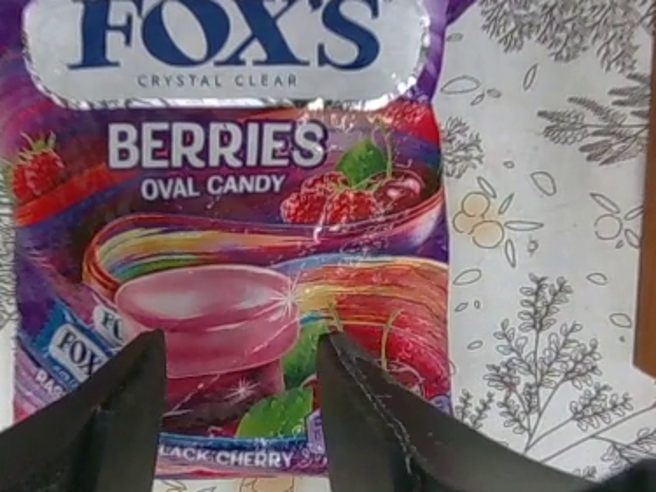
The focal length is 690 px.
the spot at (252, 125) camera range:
6.4 inches
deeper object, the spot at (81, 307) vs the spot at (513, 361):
The spot at (513, 361)
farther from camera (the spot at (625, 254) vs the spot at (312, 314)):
The spot at (625, 254)
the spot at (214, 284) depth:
6.8 inches
